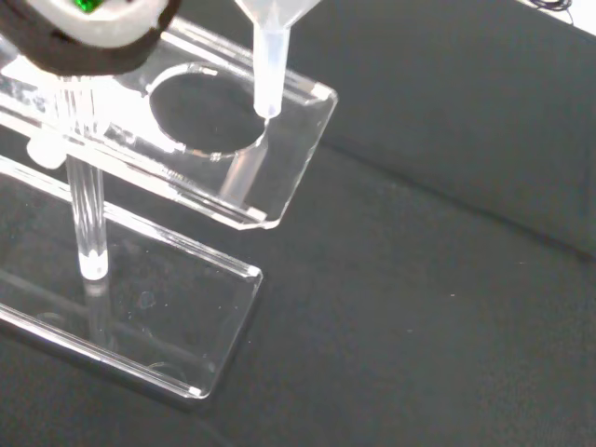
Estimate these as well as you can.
far object the point at (73, 351) vs the point at (386, 237): the point at (386, 237)
camera range to the point at (473, 297): 437 millimeters
shallower of the point at (20, 381) and the point at (204, 132): the point at (204, 132)
